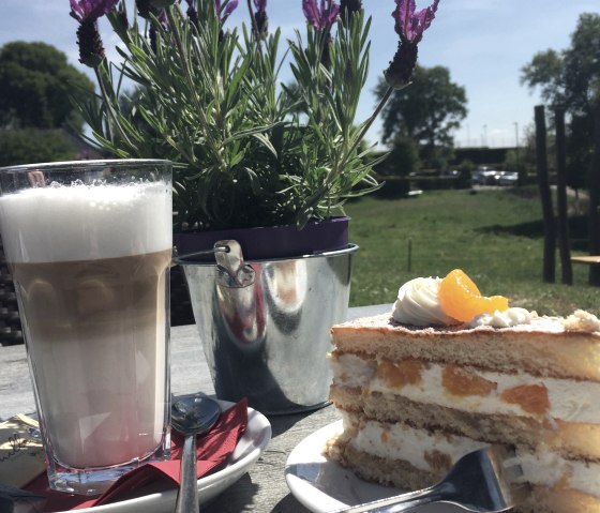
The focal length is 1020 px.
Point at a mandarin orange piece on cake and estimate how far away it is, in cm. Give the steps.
Pixel: (466, 298)
Endpoints: (439, 287), (503, 311)
Span in the image = sqrt((503 - 439)^2 + (311 - 287)^2) = 68 px
Real span: about 3.9 cm
Distance = focal length * real span / span in the image = 1020 * 3.9 / 68 = 58.5 cm
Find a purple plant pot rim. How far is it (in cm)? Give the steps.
Pixel: (270, 240)
Endpoints: (176, 246), (347, 236)
Span in the image = sqrt((347 - 176)^2 + (246 - 236)^2) = 171 px
Real span: about 11.1 cm
Distance = focal length * real span / span in the image = 1020 * 11.1 / 171 = 66.2 cm
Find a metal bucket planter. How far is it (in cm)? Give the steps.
Pixel: (269, 323)
Endpoints: (260, 259), (282, 413)
Span in the image = sqrt((282 - 260)^2 + (413 - 259)^2) = 156 px
Real span: about 10.3 cm
Distance = focal length * real span / span in the image = 1020 * 10.3 / 156 = 67.3 cm
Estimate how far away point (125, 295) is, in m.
0.571
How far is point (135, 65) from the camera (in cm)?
66.2
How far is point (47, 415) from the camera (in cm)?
56.9
